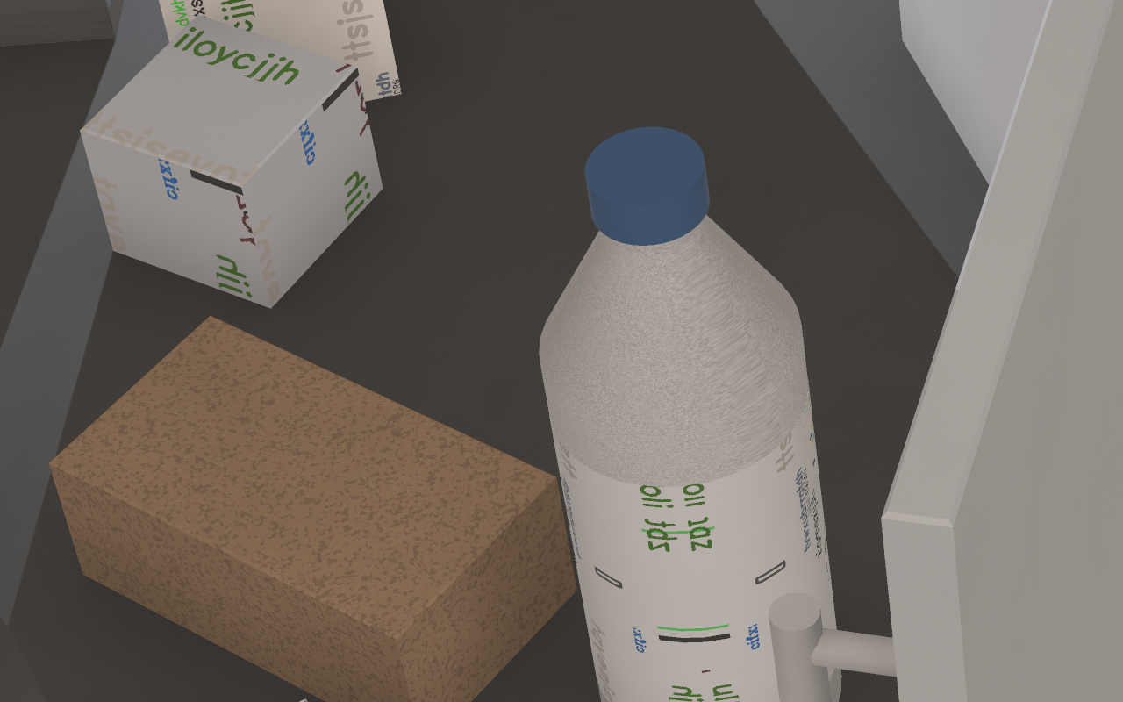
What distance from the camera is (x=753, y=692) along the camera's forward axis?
104.6 centimetres

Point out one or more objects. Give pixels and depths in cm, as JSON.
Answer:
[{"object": "box", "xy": [240, 155], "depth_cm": 120.6}]

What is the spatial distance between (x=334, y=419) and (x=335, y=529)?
4.4 cm

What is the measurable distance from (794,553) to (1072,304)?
0.690 ft

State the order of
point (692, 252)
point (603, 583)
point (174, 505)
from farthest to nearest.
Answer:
point (174, 505)
point (603, 583)
point (692, 252)

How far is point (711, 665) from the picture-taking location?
40.78 inches

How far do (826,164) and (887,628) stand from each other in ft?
0.667

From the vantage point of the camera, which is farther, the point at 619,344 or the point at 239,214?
the point at 239,214

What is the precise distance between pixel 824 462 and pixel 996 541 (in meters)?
0.378

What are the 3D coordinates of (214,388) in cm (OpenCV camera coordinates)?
(-10.2, 1.1, 113.7)

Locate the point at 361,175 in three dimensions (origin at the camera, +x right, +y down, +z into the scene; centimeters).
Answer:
(-6.5, -5.7, 125.3)

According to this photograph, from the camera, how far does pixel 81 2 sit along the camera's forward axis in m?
1.332

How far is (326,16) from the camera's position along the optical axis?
1.274 m

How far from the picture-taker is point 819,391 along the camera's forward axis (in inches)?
46.23

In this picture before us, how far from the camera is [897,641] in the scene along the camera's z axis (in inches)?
29.82

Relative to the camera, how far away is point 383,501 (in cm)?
109.4

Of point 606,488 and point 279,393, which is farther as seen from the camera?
point 279,393

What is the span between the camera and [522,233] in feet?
4.079
